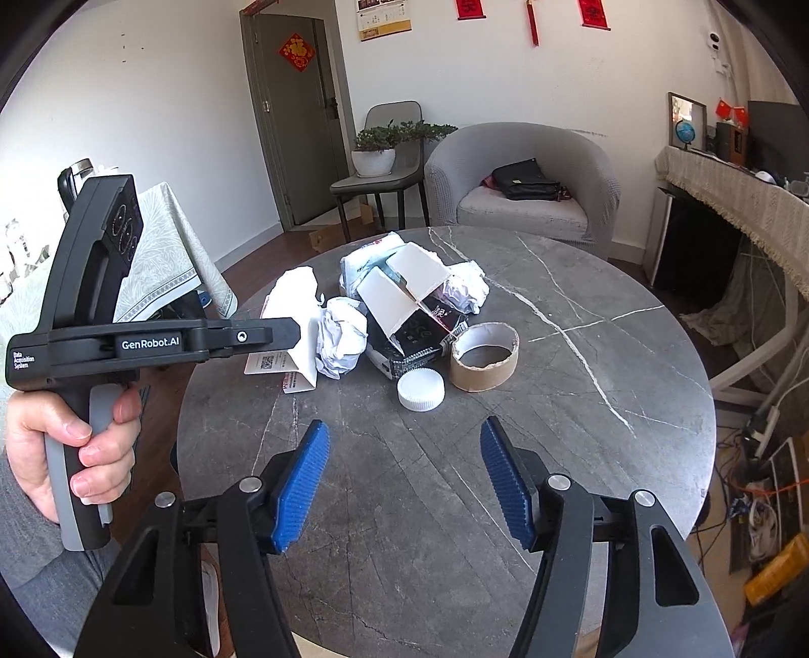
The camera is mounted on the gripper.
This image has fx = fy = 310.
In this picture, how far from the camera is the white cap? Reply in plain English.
Somewhere near 19.6 cm.
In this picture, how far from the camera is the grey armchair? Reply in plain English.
Somewhere near 94.5 cm.
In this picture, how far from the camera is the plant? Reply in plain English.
Somewhere near 114.4 cm.
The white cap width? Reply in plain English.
About 3.0 cm, judging by the image.
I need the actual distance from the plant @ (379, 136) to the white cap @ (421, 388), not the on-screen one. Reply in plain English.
Looks like 132.8 cm.
